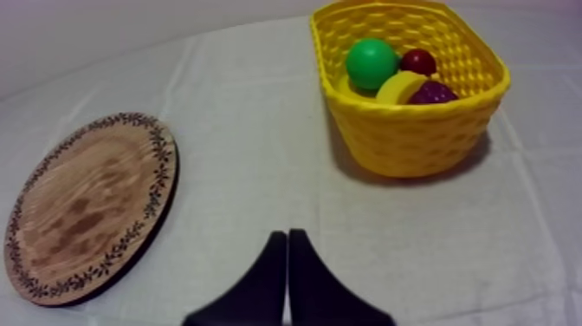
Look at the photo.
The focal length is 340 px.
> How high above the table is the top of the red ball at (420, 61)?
Its top is 4.5 cm up.
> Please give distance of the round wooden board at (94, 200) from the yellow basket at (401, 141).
~36.2 cm
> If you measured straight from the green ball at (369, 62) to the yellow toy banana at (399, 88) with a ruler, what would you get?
About 5.0 cm.
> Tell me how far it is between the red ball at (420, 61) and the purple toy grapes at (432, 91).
Approximately 7.6 cm.
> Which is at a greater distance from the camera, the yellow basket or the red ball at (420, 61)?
That's the red ball.
